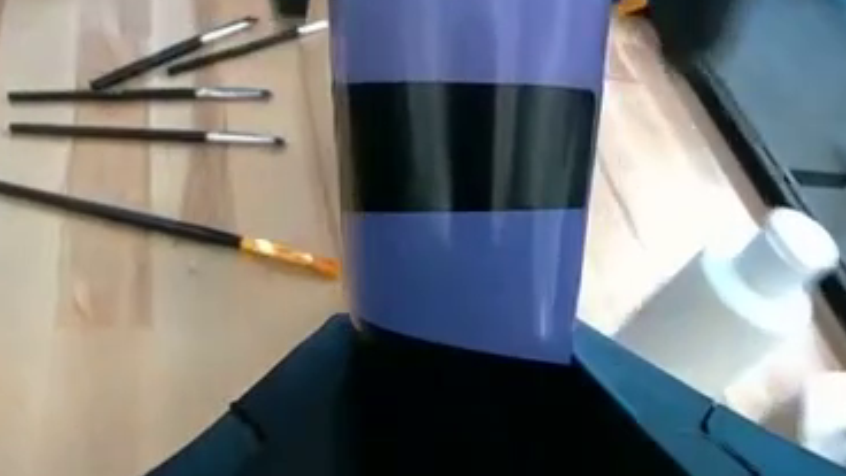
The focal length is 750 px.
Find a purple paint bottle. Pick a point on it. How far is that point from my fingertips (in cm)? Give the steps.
Where the fingertips would meet: pixel (467, 353), depth ≈ 10.9 cm
Purple paint bottle: pixel (467, 24), depth ≈ 7.4 cm
Ahead = object depth - fingertip depth = 7.4 - 10.9 = -3.5 cm
Right of the fingertips ≈ -0.3 cm
Down from the fingertips ≈ -3.8 cm
Total distance = √(ahead² + right² + down²) = √((-3.5)² + (-0.3)² + (-3.8)²) = 5.2 cm
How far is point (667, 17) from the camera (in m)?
0.109
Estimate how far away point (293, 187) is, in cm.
43.6
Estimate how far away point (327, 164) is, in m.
0.455
